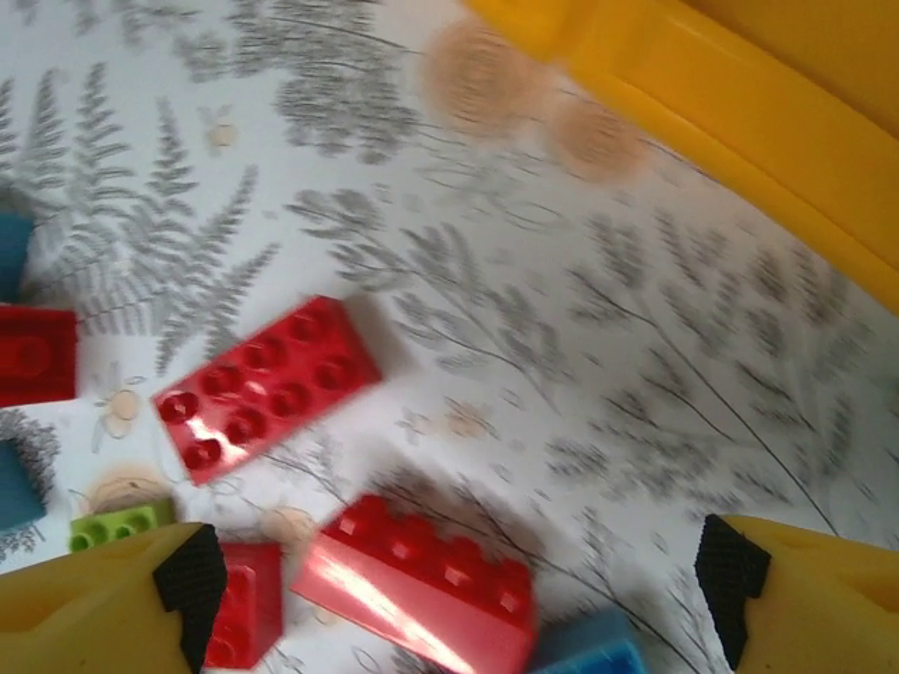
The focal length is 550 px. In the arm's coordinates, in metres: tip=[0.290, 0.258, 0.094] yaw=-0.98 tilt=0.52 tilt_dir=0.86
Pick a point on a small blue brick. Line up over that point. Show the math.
Small blue brick: at (594, 645)
Going straight down, the gripper lands at: (495, 466)
Gap right in the picture: about 0.028 m
Gap up in the picture: about -0.045 m
Picture right, in the arm's axes = (cos(yaw), sin(yaw)) = (cos(-0.98), sin(-0.98)) = (0.557, -0.830)
Picture up, in the arm's axes = (-sin(yaw), cos(yaw)) = (0.830, 0.557)
Move = gap right * picture right + gap up * picture up = 0.028 * (0.557, -0.830) + (-0.045) * (0.830, 0.557) = (-0.022, -0.048) m
Goal = tip + move = (0.290, 0.258) + (-0.022, -0.048) = (0.268, 0.210) m
Distance to move = sqrt((-0.022)^2 + (-0.048)^2) = 0.053 m
Already lined up (within 0.02 m)? 0.053 >= 0.02, so no
